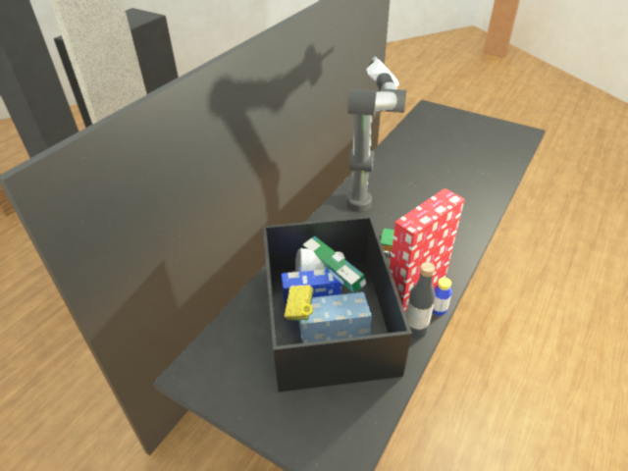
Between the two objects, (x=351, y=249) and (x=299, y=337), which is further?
(x=351, y=249)

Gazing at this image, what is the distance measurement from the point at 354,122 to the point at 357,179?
0.250 m

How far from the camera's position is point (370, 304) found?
53.08 inches

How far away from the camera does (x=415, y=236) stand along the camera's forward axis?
114.0 centimetres

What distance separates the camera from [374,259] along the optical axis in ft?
4.446

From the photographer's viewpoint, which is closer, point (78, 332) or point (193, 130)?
point (193, 130)

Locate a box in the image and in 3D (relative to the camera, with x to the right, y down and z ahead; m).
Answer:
(337,318), at (0.056, 0.203, 1.213)

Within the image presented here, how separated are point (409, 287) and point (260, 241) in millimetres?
706

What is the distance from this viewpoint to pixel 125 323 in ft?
4.337

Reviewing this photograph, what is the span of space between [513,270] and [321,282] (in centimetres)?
133.4

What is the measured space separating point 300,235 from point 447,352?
0.925m

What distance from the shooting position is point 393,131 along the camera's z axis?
2.022 m

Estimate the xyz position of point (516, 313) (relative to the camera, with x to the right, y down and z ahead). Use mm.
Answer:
(851, 328, 2085)

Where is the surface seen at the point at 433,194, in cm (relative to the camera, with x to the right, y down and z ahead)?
(41.1, -14.0, 171.0)

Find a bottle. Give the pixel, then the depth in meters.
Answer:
[442,296], 1.273 meters

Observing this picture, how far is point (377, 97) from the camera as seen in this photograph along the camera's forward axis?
132.4 centimetres

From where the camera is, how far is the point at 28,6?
1.772 metres

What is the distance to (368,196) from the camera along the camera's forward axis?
165.0cm
